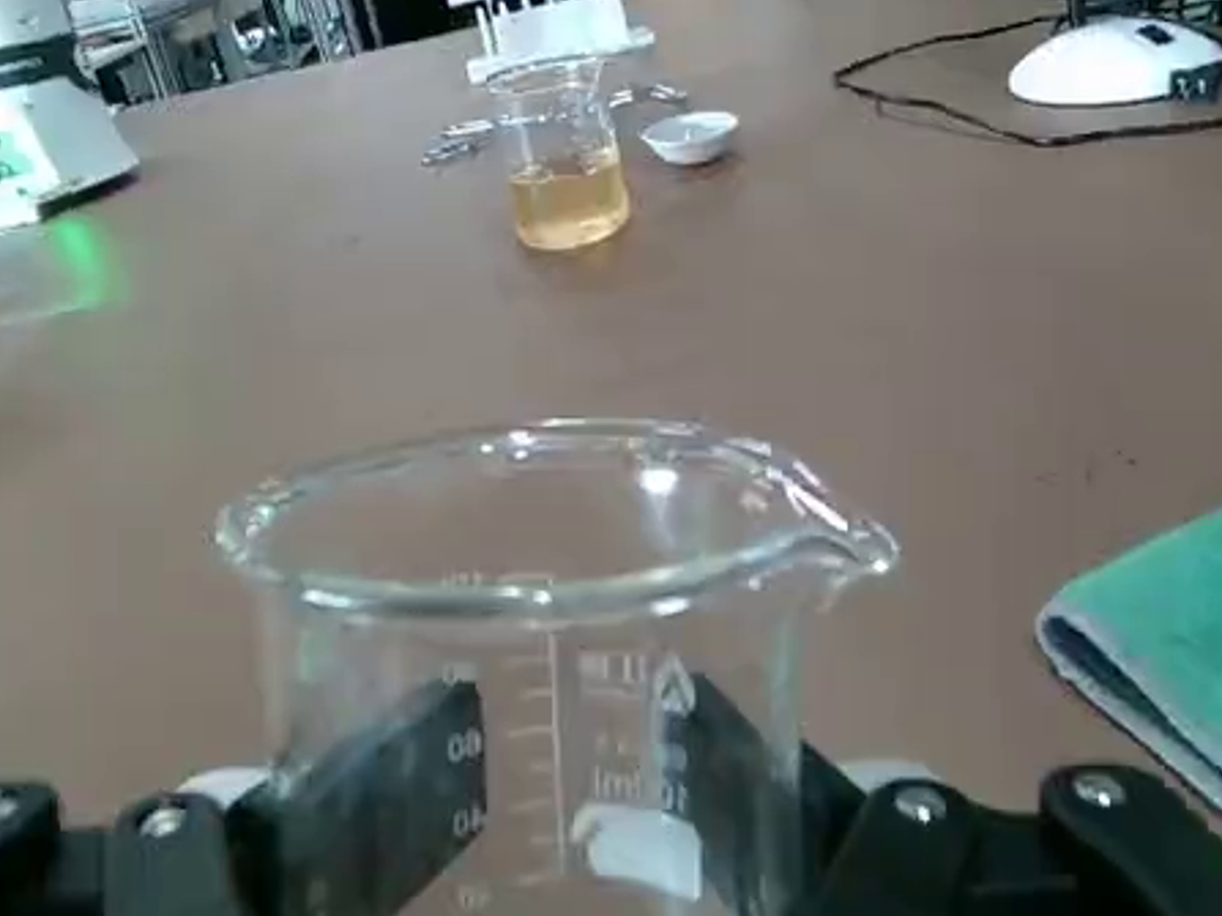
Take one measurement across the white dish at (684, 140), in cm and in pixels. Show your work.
Real size ~ 6.2 cm
Edges: (643, 139), (734, 139)
Apparent size = 734 - 643 = 91 px
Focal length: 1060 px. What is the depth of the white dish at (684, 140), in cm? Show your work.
Distance = focal length * real size / apparent size = 1060 * 6.2 / 91 = 72.2 cm
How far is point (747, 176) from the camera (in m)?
0.696
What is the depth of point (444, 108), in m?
1.121
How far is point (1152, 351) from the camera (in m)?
0.399
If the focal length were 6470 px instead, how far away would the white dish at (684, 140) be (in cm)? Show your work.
Distance = focal length * real size / apparent size = 6470 * 6.2 / 91 = 440.8 cm
